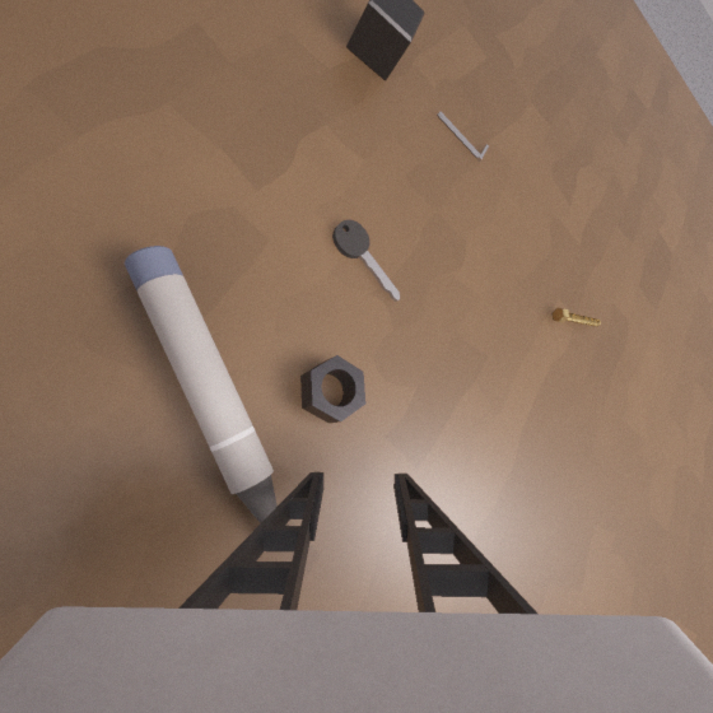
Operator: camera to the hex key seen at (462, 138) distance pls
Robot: Roughly 266 millimetres.
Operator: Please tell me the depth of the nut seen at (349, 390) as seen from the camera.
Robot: Approximately 181 millimetres.
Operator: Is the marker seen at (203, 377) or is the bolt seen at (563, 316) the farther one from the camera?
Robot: That would be the bolt.
